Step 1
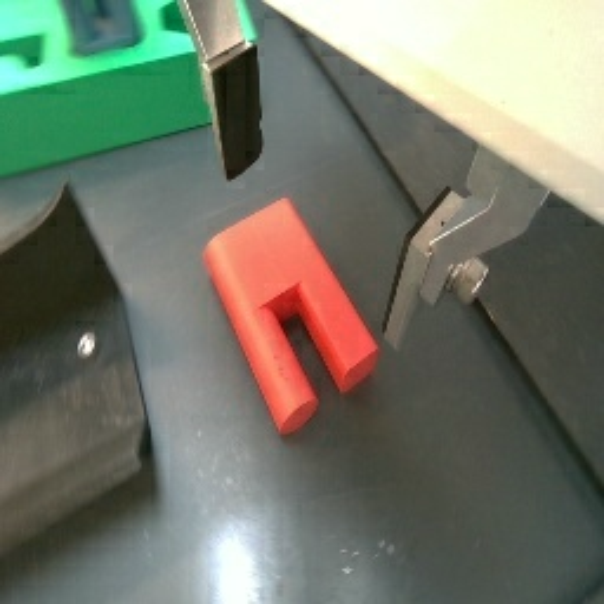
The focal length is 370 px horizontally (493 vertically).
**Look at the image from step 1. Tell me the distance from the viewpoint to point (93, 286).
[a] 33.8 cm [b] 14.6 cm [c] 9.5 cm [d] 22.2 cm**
[d] 22.2 cm

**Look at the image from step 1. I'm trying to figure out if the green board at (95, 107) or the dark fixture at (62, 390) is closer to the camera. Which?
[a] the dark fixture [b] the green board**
[a] the dark fixture

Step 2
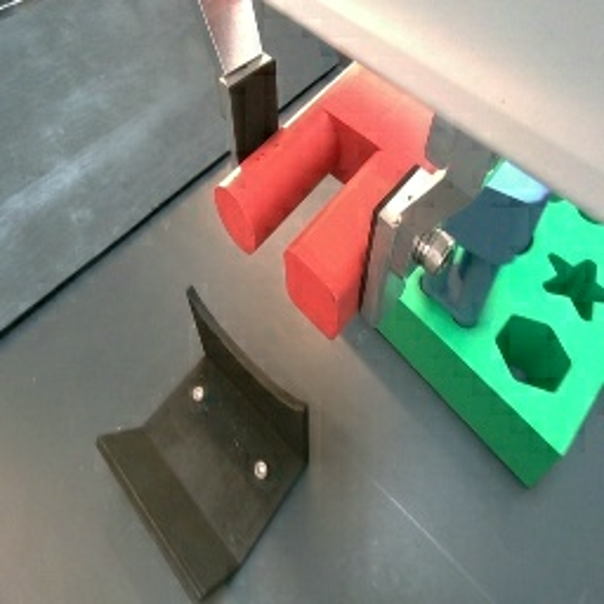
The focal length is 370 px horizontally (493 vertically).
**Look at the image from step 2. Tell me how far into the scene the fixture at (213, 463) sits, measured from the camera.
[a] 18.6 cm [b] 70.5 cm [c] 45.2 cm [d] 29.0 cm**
[d] 29.0 cm

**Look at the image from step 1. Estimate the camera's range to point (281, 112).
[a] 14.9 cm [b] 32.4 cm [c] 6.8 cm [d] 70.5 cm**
[b] 32.4 cm

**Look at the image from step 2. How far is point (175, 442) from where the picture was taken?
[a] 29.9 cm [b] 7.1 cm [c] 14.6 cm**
[a] 29.9 cm

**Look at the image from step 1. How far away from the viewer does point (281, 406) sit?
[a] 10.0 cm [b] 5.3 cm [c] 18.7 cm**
[c] 18.7 cm

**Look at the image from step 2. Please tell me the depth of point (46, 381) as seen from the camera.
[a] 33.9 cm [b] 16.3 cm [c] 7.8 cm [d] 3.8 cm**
[a] 33.9 cm

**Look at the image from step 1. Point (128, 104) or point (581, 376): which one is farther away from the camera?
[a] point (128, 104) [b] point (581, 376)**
[a] point (128, 104)

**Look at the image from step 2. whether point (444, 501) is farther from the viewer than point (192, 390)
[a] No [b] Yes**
[a] No

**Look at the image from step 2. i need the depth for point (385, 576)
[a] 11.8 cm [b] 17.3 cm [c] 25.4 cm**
[c] 25.4 cm

